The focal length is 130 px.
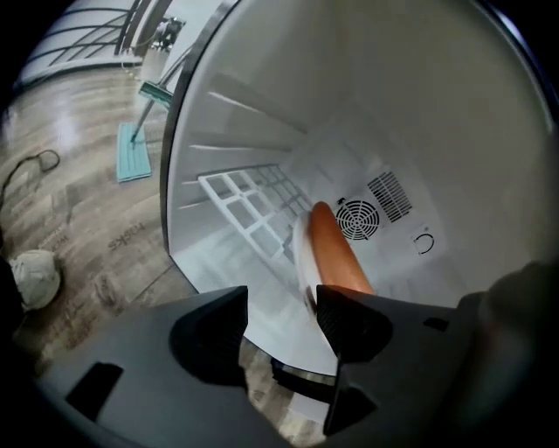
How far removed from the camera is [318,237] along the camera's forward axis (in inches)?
4.68

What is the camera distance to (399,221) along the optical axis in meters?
0.192

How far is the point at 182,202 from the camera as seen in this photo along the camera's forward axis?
0.131 m

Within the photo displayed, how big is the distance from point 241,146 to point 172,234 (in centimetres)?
16.3

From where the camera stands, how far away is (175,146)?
0.075m

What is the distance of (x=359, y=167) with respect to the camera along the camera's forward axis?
19.4 centimetres

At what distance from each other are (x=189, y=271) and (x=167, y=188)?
0.664 feet

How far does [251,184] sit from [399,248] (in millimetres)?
295

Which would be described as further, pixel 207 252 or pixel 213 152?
pixel 207 252

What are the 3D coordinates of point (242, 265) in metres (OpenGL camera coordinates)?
(-0.093, -0.107, -0.307)

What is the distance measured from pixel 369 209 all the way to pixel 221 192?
0.244m

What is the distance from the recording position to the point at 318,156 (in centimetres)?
21.5

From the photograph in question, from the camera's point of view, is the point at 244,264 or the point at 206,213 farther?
the point at 244,264

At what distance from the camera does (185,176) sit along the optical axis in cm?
10.5

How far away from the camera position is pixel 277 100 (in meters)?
0.097

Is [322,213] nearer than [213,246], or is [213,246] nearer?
[322,213]

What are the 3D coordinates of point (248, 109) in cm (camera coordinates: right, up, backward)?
(-2.7, 9.4, -8.9)

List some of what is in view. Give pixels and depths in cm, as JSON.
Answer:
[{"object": "fridge", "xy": [261, 115], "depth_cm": 10.4}]
